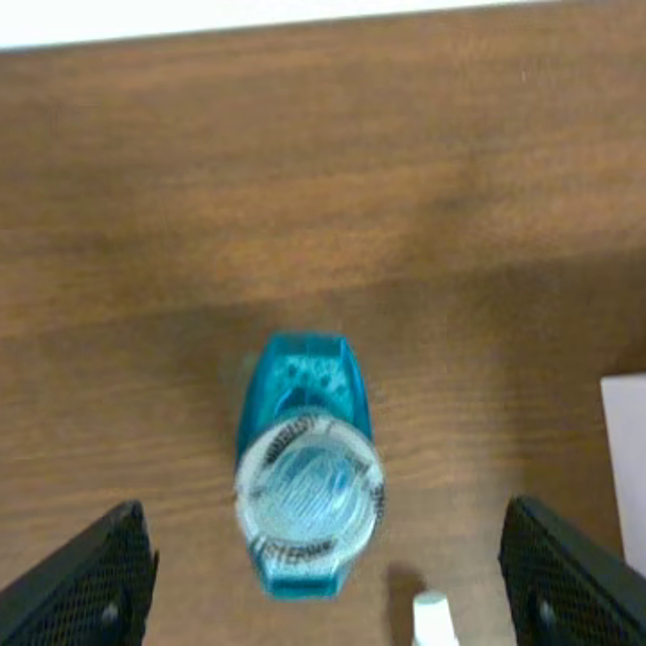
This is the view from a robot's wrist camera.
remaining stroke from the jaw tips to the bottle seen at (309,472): 3 centimeters
